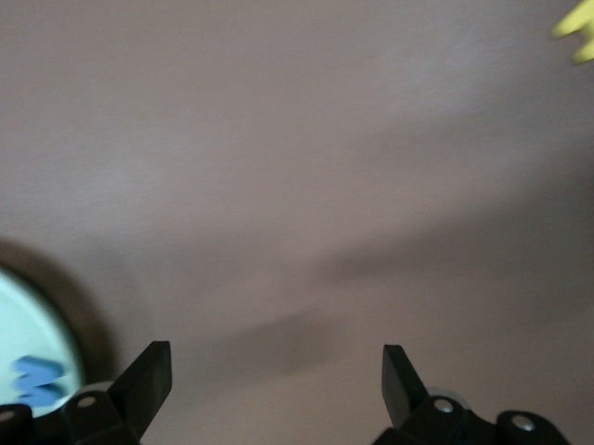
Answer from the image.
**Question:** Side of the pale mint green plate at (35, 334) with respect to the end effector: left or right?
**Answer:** left

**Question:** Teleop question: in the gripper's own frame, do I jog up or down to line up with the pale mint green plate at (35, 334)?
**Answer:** down

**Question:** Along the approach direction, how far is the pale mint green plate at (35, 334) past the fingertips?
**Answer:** 0.091 m

